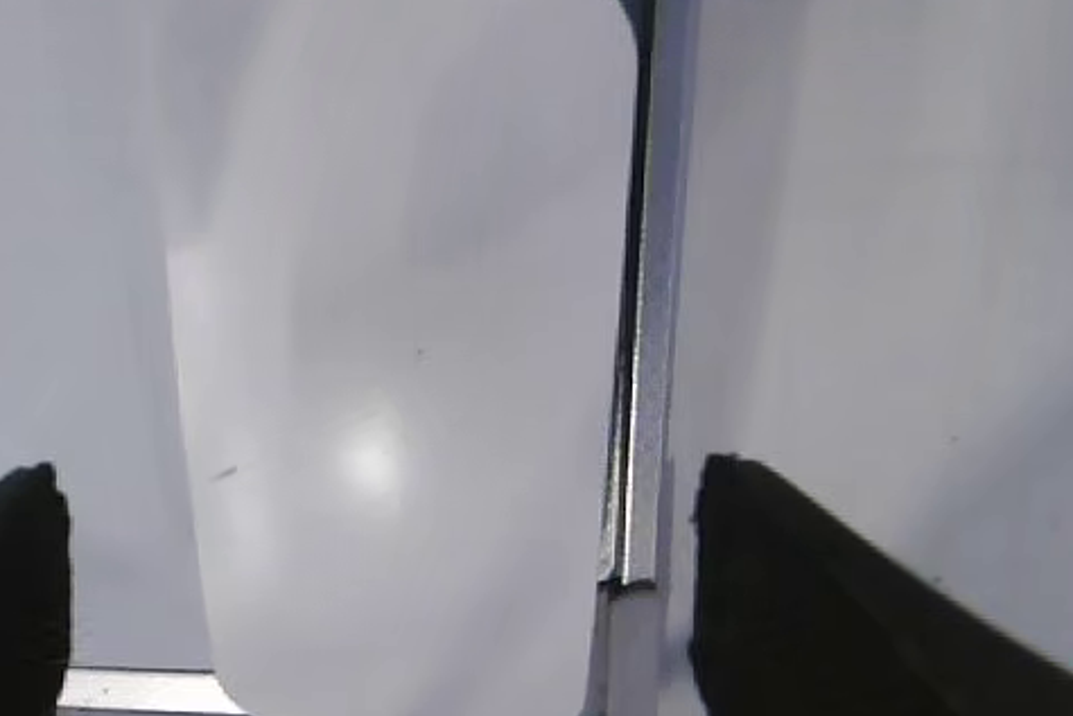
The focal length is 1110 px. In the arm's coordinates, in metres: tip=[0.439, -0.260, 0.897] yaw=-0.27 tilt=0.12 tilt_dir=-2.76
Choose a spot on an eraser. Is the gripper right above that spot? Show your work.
Eraser: at (396, 328)
Spot straight below the gripper: (398, 339)
Error right in the image ≈ -0.001 m
Error up in the image ≈ 0.002 m
Image right, in the arm's axes = (cos(yaw), sin(yaw)) = (cos(-0.27), sin(-0.27)) = (0.964, -0.267)
Image up, in the arm's axes = (-sin(yaw), cos(yaw)) = (0.267, 0.964)
Move = error right × image right + error up × image up = -0.001 × (0.964, -0.267) + 0.002 × (0.267, 0.964) = (0.000, 0.002) m
New position = tip + move = (0.439, -0.260) + (0.000, 0.002) = (0.439, -0.258) m
Length of the move = √(0.000² + 0.002²) = 0.002 m
Lined up (within 0.02 m)? 0.002 < 0.02, so yes
